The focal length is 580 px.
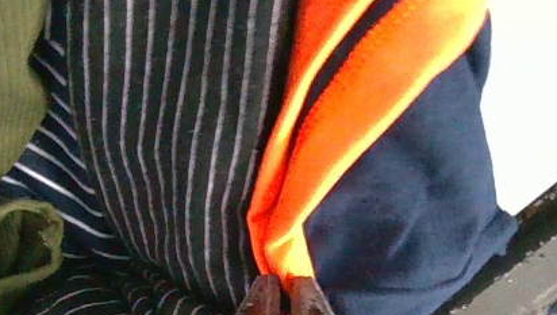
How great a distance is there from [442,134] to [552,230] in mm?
194

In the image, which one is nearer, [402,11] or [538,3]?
[402,11]

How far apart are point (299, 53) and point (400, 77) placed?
2.3 centimetres

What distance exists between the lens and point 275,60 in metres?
0.13

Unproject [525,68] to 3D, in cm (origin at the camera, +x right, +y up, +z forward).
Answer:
(10.1, 3.6, 23.9)

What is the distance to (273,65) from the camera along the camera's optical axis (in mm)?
126

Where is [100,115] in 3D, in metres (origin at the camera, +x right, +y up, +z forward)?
(-0.043, 0.010, 0.143)

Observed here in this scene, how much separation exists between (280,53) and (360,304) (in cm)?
6.9

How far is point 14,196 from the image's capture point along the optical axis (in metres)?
0.16

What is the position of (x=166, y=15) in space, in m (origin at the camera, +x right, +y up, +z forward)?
(-0.024, 0.030, 0.130)

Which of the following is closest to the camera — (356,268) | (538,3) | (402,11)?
(402,11)

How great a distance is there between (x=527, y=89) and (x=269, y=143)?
157mm

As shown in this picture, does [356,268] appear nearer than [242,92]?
No

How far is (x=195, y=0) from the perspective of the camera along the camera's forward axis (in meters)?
0.13

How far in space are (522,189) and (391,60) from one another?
0.593 ft

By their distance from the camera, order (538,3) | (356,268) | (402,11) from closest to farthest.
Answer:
(402,11) < (356,268) < (538,3)

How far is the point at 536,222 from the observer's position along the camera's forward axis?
300 millimetres

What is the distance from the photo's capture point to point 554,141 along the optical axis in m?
0.27

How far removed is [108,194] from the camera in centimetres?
15.5

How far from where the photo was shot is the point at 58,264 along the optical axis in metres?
0.16

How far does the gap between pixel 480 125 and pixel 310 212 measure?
5.4 cm

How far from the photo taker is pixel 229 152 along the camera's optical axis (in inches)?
5.27

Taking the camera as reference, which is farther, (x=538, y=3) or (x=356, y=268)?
(x=538, y=3)
